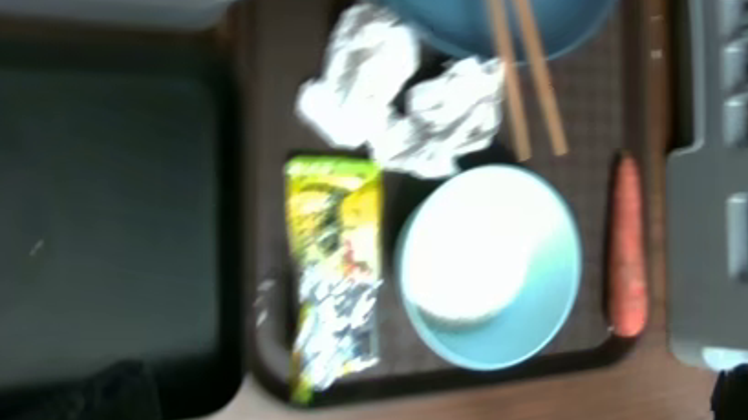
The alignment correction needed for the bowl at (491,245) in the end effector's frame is 36mm right and 135mm down.
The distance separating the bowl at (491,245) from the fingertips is 297mm.
